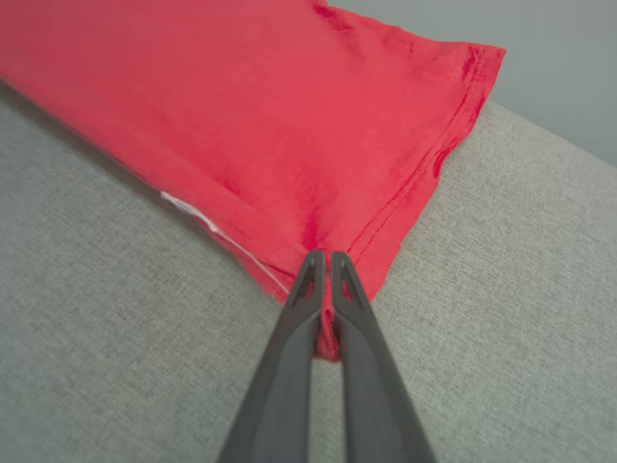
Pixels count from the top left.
From the viewpoint of this photo, the spot at <594, 214> is 193 millimetres away.
Between the spot at <522, 416> and the spot at <219, 113>, the one that comes first in depth is the spot at <522, 416>.
The image puts the spot at <505, 372> at a depth of 139 millimetres.
The camera is separated from the spot at <487, 333> by 146 millimetres.
The depth of the spot at <243, 354> is 131 millimetres.
In the real scene, the spot at <594, 214> and the spot at <243, 354> are separated by 226 millimetres, point to point.
